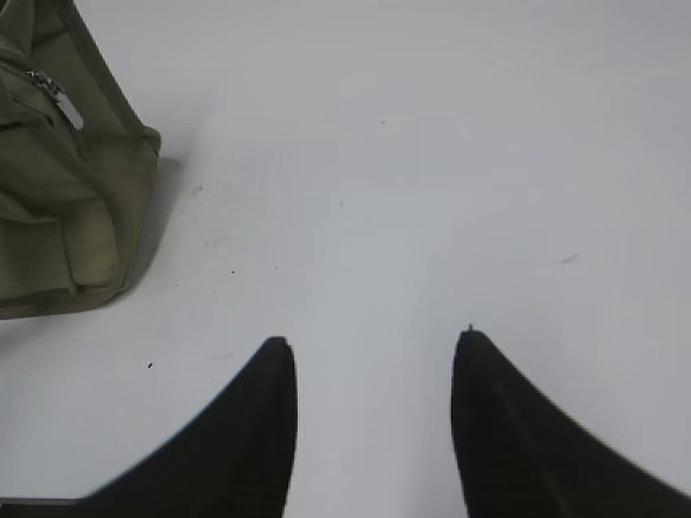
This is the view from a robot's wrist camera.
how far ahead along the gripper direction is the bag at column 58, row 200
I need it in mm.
252 mm from the fingertips.

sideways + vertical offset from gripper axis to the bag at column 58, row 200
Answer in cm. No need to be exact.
It's 19 cm to the left and 4 cm down.

